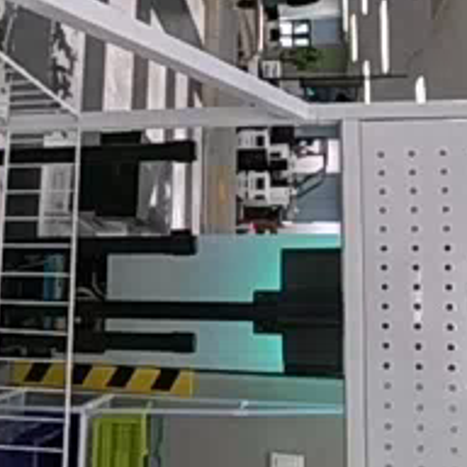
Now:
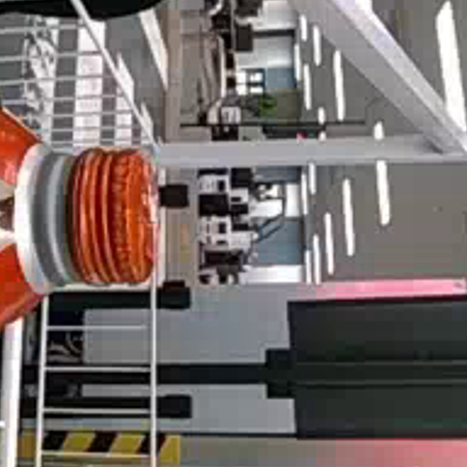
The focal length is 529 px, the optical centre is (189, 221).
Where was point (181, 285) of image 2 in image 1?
[187, 234]
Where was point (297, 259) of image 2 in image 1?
[335, 214]
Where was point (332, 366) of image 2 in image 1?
[313, 306]
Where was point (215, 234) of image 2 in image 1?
[253, 189]
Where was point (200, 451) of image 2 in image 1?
[209, 386]
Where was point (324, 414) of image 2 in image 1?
[307, 350]
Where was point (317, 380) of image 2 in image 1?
[299, 319]
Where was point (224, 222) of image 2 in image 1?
[263, 177]
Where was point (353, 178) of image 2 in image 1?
hidden
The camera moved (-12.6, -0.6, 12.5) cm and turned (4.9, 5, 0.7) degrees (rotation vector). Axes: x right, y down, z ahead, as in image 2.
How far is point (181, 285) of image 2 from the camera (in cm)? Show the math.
Match in image 1: (187, 234)
Lens distortion: small
Corrected for the turn = (187, 234) rotated by (-4.9, -5, -0.7) degrees = (141, 280)
Parallax in x = 141 - 181 = -40 px
Pixels from centre = 141 - 189 = -48 px
Depth = (focal length * move right - pixels from centre * move ahead) / parallax = (529 * (-12.6) - (-48) * 12.5) / (-40) = (-6665.4 - (-600)) / (-40) = -6065.4 / (-40) = 151.6 cm
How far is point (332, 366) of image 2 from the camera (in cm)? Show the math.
Match in image 1: (313, 306)
Lens distortion: small
Corrected for the turn = (313, 306) rotated by (-4.9, -5, -0.7) degrees = (268, 350)
Parallax in x = 268 - 332 = -64 px
Pixels from centre = 268 - 189 = 79 px
Depth = (focal length * move right - pixels from centre * move ahead) / parallax = (529 * (-12.6) - 79 * 12.5) / (-64) = (-6665.4 - 987.5) / (-64) = -7652.9 / (-64) = 119.6 cm
